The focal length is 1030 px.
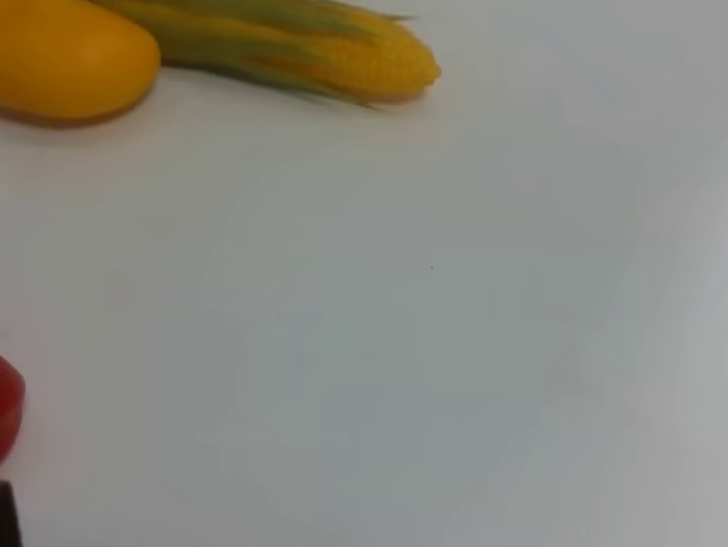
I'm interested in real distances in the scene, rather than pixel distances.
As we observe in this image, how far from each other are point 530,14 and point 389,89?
10.8 centimetres

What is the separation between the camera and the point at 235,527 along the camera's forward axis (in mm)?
369

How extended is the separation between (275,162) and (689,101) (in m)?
0.201

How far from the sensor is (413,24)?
545 mm

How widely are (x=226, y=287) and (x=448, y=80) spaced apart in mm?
162

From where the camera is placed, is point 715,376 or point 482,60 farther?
point 482,60

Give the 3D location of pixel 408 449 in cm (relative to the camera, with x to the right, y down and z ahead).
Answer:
(1.6, 6.6, 38.4)

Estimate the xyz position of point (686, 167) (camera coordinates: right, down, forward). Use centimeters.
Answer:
(14.8, -4.9, 46.7)

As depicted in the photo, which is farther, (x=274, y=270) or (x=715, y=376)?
(x=274, y=270)

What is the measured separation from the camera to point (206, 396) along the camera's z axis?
40.5 cm

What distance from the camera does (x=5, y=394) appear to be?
1.234 ft

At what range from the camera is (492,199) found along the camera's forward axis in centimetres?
46.2

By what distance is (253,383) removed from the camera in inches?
16.06

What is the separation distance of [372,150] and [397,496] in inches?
7.13

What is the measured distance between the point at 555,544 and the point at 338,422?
0.307 feet

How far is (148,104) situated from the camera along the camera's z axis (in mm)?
517

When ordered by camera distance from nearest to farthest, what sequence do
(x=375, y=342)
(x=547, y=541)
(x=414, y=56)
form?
(x=547, y=541) → (x=375, y=342) → (x=414, y=56)

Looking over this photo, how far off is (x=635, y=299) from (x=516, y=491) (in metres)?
0.103

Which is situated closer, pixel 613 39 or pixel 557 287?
pixel 557 287

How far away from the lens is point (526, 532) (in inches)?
14.12

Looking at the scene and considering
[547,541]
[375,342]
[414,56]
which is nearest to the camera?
[547,541]

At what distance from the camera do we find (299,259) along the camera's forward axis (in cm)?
44.7

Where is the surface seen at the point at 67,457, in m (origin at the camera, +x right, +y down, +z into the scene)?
(-0.110, 0.068, 0.393)
